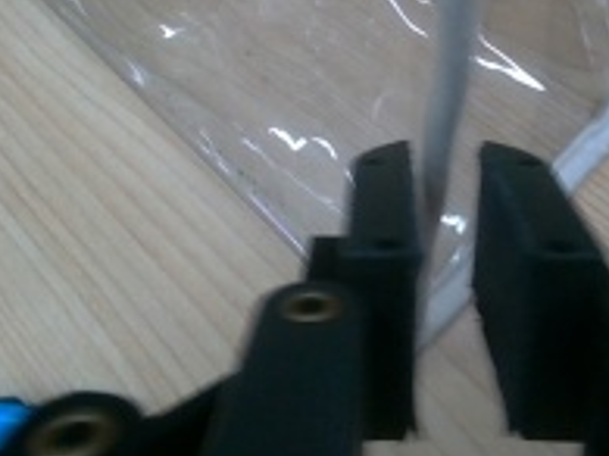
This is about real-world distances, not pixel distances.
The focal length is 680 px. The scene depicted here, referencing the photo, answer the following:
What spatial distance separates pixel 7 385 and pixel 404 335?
0.126m

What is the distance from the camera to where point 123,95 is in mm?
213

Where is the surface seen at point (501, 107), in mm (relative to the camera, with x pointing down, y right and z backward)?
(-38, 62, -207)

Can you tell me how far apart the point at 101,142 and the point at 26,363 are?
6.6 cm

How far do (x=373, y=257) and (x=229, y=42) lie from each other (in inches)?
6.39

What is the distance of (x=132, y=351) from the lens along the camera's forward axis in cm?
17.5

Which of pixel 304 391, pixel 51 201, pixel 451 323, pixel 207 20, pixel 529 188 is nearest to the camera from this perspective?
pixel 304 391

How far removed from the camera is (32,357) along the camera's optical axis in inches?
6.90

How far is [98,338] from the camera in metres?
0.177

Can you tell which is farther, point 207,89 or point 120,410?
point 207,89

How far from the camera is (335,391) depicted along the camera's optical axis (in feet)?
0.203

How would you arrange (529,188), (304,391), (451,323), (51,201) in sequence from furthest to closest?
(51,201), (451,323), (529,188), (304,391)

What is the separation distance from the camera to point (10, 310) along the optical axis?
0.181 metres

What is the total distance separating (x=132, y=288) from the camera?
0.183 m

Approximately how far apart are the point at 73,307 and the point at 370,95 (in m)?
0.104

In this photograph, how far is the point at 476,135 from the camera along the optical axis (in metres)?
0.202

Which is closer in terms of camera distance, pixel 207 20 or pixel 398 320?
pixel 398 320

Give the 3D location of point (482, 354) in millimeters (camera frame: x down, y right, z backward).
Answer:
(32, 45, -171)

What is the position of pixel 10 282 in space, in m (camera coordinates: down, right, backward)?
(0.014, -0.075, -0.185)

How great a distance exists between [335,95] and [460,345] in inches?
3.41

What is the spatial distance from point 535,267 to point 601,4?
0.192 m

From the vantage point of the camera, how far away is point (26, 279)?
0.608 feet

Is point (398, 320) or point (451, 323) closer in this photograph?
point (398, 320)
